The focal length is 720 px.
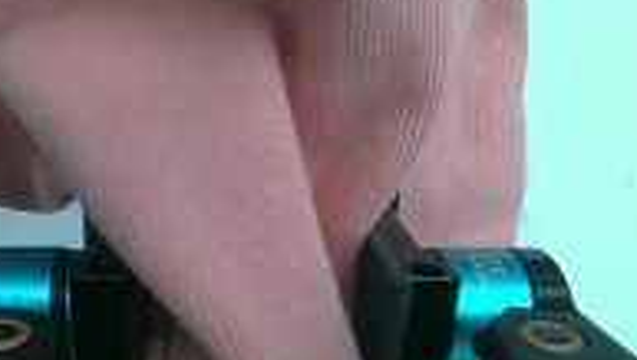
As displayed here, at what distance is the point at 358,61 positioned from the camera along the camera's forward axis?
0.288 feet

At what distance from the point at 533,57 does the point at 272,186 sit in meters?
0.209

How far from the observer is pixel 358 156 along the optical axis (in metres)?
0.095

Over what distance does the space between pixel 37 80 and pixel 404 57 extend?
0.043 meters

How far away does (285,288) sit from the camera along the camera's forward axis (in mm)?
84

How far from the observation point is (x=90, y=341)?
0.270ft

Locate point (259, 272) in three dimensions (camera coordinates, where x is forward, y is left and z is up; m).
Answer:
(0.083, 0.007, -0.011)

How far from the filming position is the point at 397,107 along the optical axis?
92mm

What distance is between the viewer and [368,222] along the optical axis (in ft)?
0.323

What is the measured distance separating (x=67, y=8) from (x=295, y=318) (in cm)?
4.5

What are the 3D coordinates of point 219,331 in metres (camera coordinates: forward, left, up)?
(0.080, 0.011, -0.017)

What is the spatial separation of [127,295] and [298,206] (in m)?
0.023

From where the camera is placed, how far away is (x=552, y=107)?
27.6 cm

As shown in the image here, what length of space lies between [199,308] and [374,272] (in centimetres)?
2.6

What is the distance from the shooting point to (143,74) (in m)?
0.081

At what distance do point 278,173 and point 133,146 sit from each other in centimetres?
1.7

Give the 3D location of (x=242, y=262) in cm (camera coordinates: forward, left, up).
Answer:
(8.2, 0.9, -1.0)

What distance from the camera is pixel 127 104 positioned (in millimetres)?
80
